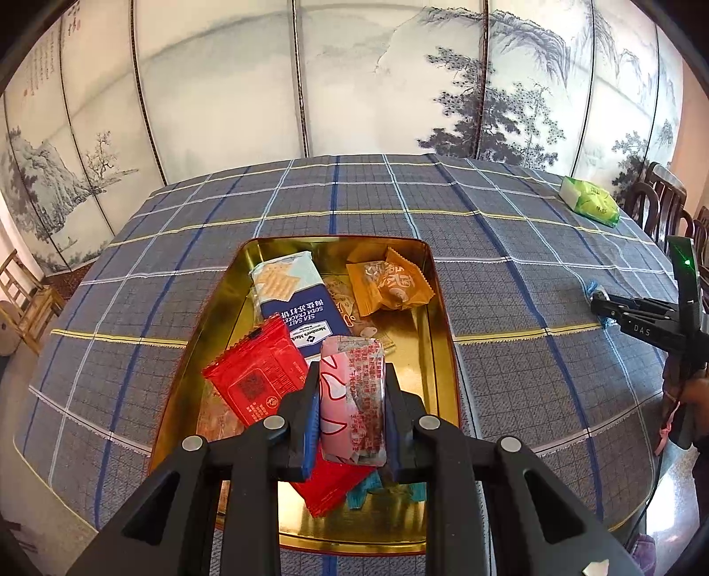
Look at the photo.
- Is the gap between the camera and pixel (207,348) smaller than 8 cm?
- no
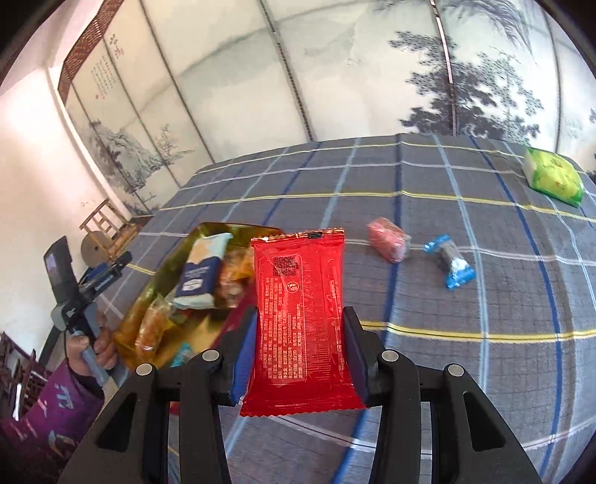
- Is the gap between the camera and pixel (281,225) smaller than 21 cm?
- no
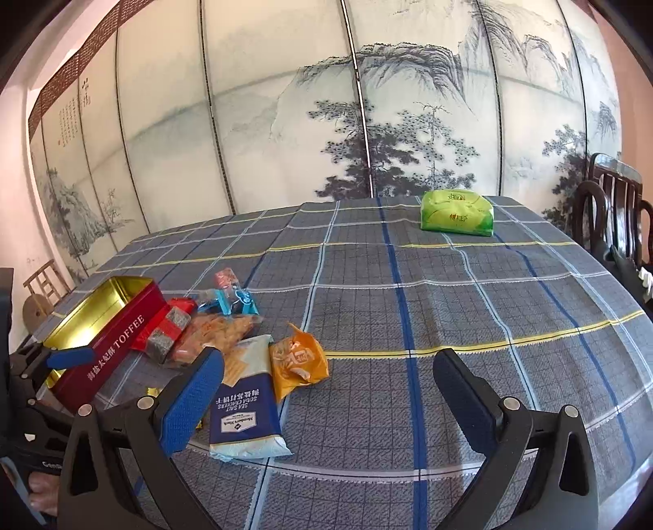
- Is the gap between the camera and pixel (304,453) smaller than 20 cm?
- yes
